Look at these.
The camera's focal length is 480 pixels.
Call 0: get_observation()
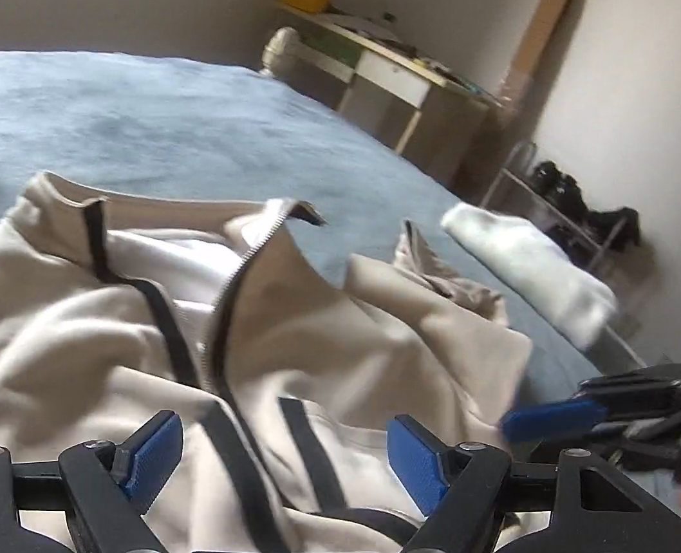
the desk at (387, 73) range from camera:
151.3 cm
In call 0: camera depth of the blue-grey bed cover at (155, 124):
61.1 cm
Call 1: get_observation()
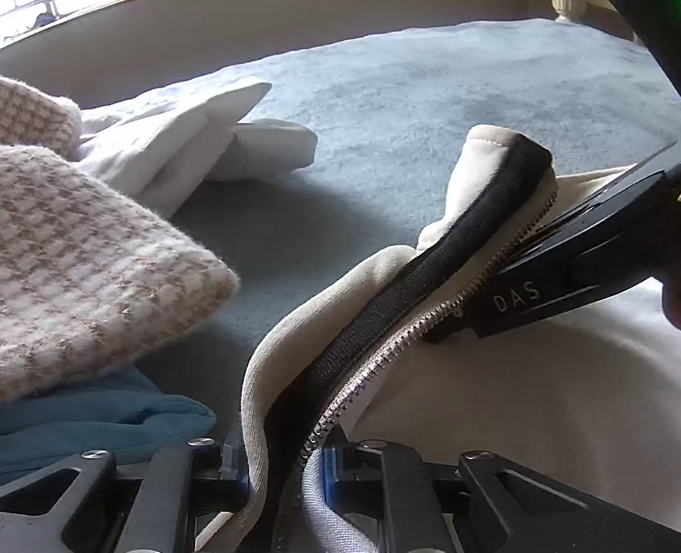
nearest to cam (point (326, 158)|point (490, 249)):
point (490, 249)
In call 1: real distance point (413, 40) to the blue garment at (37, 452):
73.8 cm
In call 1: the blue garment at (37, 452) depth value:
12.3 cm
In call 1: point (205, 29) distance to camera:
118.8 cm
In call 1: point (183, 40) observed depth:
118.0 cm
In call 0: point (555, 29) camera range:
155.9 cm
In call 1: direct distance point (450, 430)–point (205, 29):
133.0 cm
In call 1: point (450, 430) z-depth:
16.8 cm
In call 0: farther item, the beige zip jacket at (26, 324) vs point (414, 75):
point (414, 75)
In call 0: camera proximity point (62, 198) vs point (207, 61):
point (62, 198)
